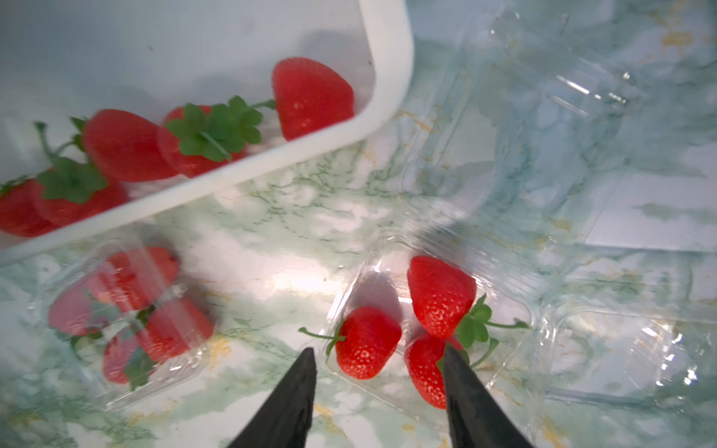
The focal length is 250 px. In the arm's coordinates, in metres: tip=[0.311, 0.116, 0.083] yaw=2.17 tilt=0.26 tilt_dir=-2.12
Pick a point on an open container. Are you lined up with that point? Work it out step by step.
Open container: at (378, 284)
Going straight down, the gripper lands at: (382, 276)
Gap right in the picture ~ -0.003 m
Gap up in the picture ~ -0.006 m
Picture right, in the arm's axes = (cos(yaw), sin(yaw)) = (cos(2.17), sin(2.17)) = (-0.564, 0.826)
Picture up, in the arm's axes = (-sin(yaw), cos(yaw)) = (-0.826, -0.564)
Move = gap right * picture right + gap up * picture up = -0.003 * (-0.564, 0.826) + (-0.006) * (-0.826, -0.564) = (0.007, 0.001) m
Goal = tip + move = (0.311, 0.116) + (0.007, 0.001) = (0.318, 0.117) m
Length of the move = sqrt(0.007**2 + 0.001**2) = 0.007 m
Lined up (within 0.02 m)? 0.007 < 0.02, so yes
